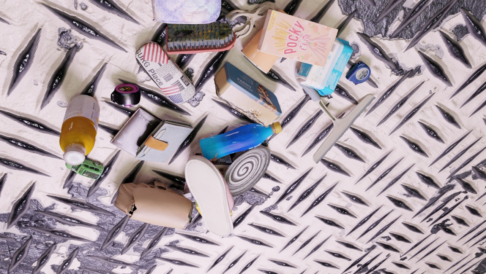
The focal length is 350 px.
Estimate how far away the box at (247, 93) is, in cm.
82.2
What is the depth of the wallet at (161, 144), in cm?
86.4
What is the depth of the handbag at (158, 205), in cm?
93.6
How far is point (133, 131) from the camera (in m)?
0.85
